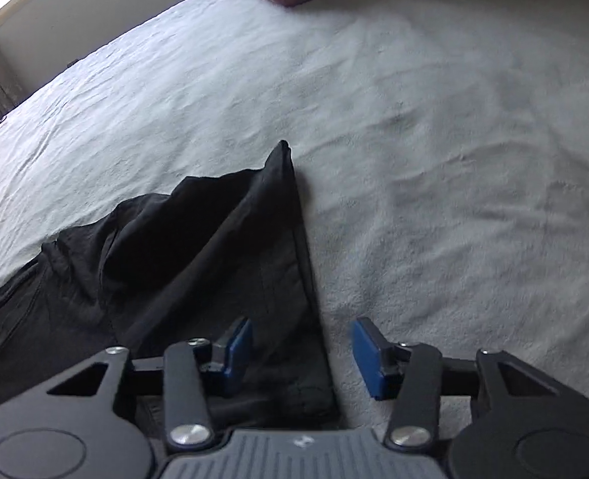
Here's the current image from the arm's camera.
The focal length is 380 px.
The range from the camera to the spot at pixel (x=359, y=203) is 20.7 cm.
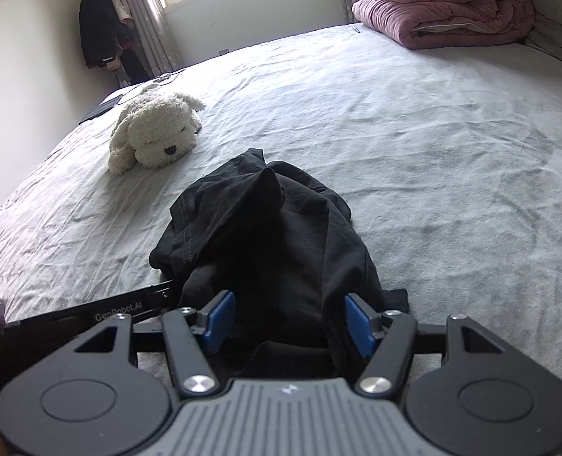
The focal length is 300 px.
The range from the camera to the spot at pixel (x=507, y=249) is 20.1 cm.
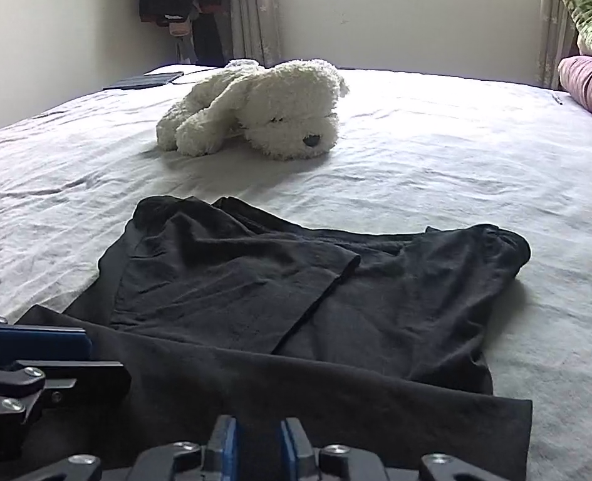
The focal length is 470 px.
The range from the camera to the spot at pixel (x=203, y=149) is 57.3 cm.
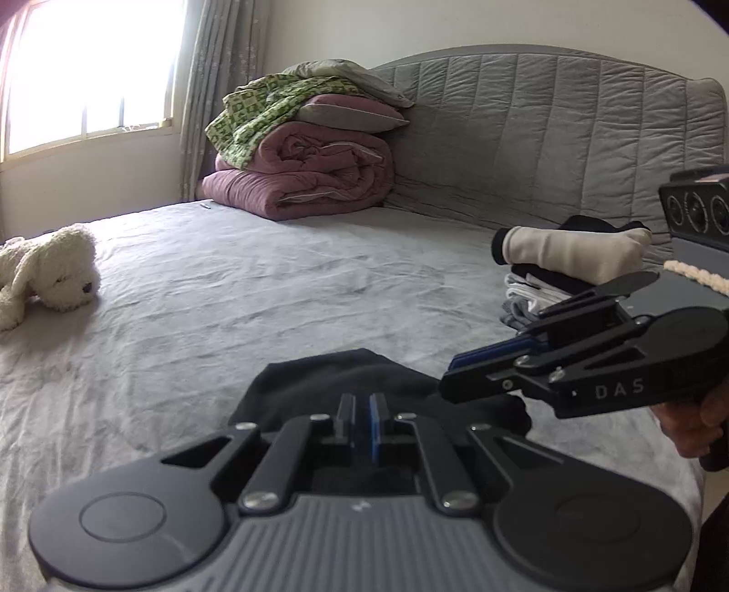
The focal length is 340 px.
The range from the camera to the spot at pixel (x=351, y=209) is 108.9 cm.
